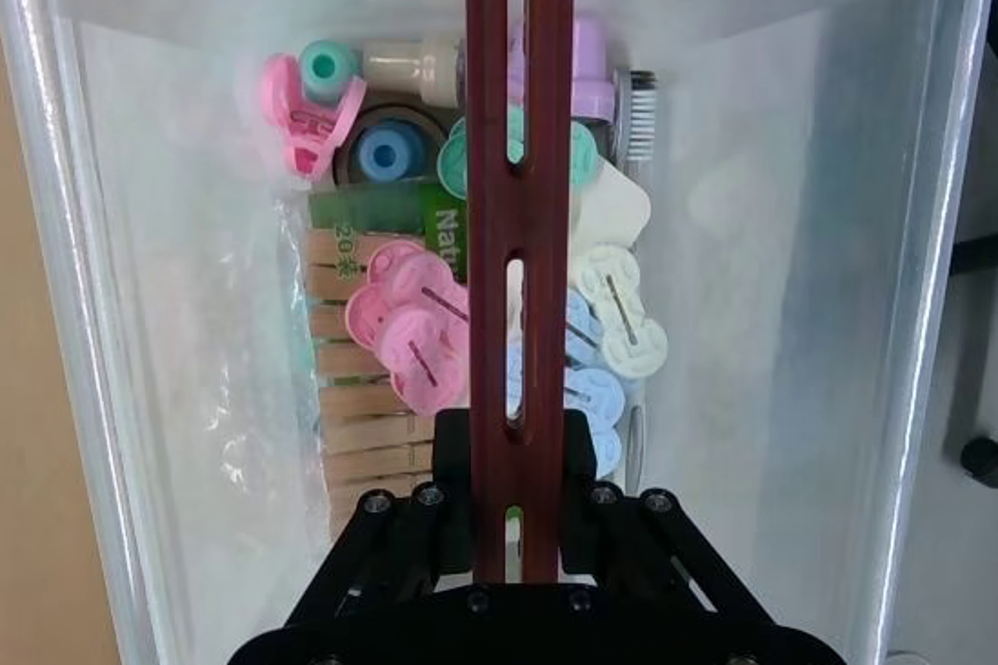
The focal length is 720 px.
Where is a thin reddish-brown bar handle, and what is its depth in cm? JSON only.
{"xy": [520, 202], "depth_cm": 14.4}
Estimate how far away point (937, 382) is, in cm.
91.9
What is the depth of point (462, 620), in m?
0.12
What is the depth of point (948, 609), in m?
1.04
